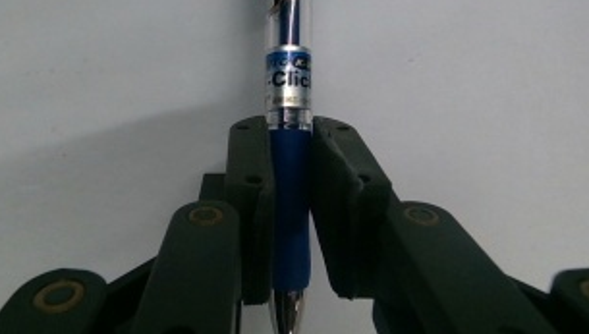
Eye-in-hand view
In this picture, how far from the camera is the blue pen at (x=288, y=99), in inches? Maybe 3.8 inches.
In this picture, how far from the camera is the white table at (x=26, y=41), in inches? Maybe 3.9 inches.
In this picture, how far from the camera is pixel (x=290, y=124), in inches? Maybe 3.9 inches.
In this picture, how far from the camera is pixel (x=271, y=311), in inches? Maybe 4.1 inches.
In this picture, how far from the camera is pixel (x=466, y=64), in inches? Maybe 5.5 inches.
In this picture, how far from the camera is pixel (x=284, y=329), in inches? Maybe 4.0 inches.
